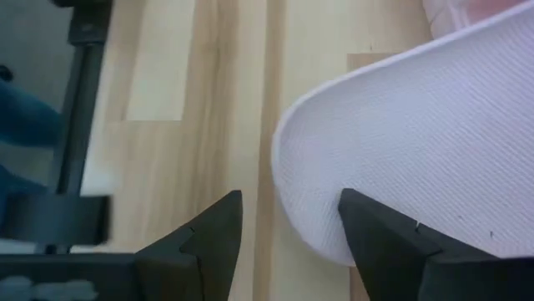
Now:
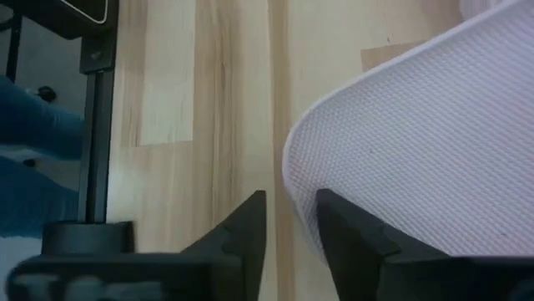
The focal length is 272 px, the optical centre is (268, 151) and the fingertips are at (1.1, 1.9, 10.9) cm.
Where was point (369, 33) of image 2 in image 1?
[354, 39]
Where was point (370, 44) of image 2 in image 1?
[354, 50]
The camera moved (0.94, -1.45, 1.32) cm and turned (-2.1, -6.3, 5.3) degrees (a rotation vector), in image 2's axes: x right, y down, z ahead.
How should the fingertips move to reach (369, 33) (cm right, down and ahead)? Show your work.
Same point in image 1: (354, 39)
Lens distortion: small
With the camera's turn undone = (354, 39) rotated by (2.1, 6.3, -5.3) degrees = (378, 13)
Shift in y = 13 - 33 = -20 px
Pixels from centre = 13 - 151 = -138 px
Depth = (focal length * move down - pixels from centre * move ahead) / shift = (272 * (-1.45) - (-138) * 1.32) / (-20) = (-394.4 - (-182.16)) / (-20) = -212.24 / (-20) = 10.6 cm
Right of the camera = (x - centre x) * depth / focal length = (369 - 268) * 10.6 / 272 = 3.9 cm
Down from the camera = (y - centre y) * depth / focal length = (33 - 151) * 10.6 / 272 = -4.6 cm
From the fingertips = (right, down, depth) - fingertips = (3.9, -4.6, 10.6) - (1.1, 1.9, 10.9) = (2.8, -6.5, -0.3) cm
Is that point where the fingertips would close? no
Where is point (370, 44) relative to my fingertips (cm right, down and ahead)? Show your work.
Same point in image 1: (354, 50)
Lens distortion: small
With the camera's turn undone = (354, 50) rotated by (2.1, 6.3, -5.3) degrees = (379, 25)
Shift in y = 25 - 44 = -19 px
Pixels from centre = 25 - 151 = -126 px
Depth = (focal length * move down - pixels from centre * move ahead) / shift = (272 * (-1.45) - (-126) * 1.32) / (-19) = (-394.4 - (-166.32)) / (-19) = -228.08 / (-19) = 12.0 cm
Right of the camera = (x - centre x) * depth / focal length = (370 - 268) * 12.0 / 272 = 4.5 cm
Down from the camera = (y - centre y) * depth / focal length = (44 - 151) * 12.0 / 272 = -4.7 cm
From the fingertips = (right, down, depth) - fingertips = (4.5, -4.7, 12.0) - (1.1, 1.9, 10.9) = (3.4, -6.6, 1.1) cm
Is that point where the fingertips would close? no
